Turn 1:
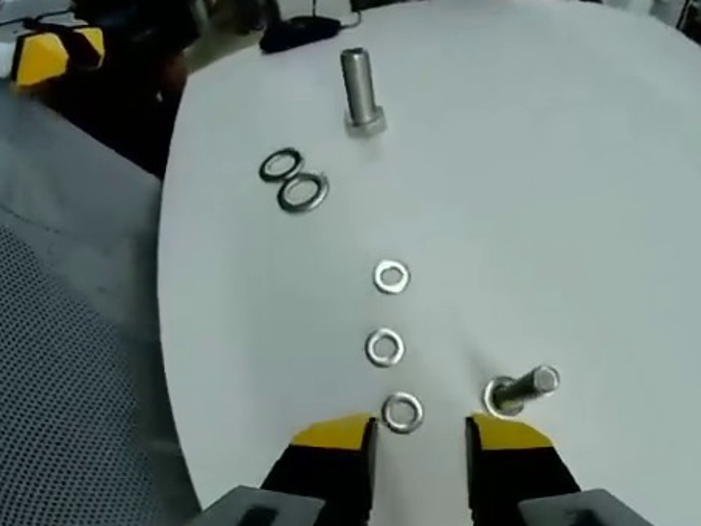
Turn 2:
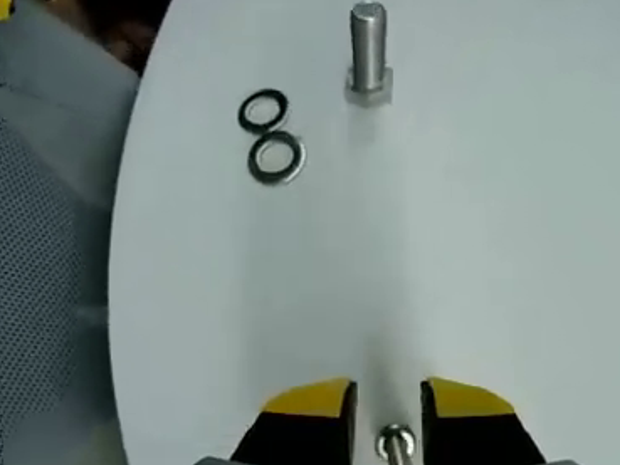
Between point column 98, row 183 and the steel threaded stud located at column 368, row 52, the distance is 218 mm.
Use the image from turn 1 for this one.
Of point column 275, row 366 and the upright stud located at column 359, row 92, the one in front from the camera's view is point column 275, row 366.
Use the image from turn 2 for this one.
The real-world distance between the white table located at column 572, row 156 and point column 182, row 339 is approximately 276 mm.
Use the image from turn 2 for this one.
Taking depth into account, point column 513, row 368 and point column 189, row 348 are 183 mm apart.
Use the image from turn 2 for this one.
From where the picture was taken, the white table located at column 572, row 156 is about 186 mm away.
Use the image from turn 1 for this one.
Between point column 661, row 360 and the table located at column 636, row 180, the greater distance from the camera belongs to the table located at column 636, row 180.
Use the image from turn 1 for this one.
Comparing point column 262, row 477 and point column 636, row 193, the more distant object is point column 636, row 193.
